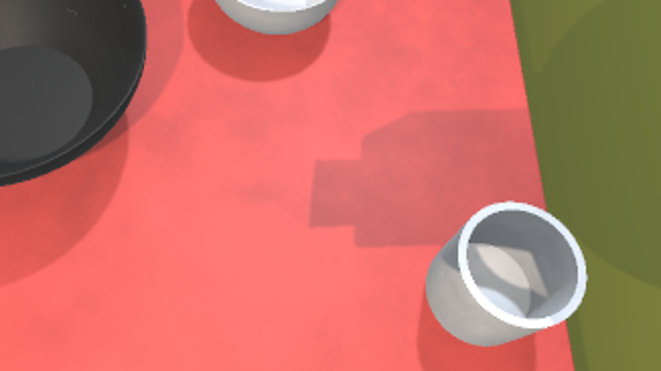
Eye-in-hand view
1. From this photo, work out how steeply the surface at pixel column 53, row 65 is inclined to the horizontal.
0 deg.
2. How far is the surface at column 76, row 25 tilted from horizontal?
45 deg.
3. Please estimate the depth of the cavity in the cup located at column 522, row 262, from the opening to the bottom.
5.2 cm.
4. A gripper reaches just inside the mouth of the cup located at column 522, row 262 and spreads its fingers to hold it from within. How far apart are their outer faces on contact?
6.0 cm.
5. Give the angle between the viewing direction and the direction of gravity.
27 deg.
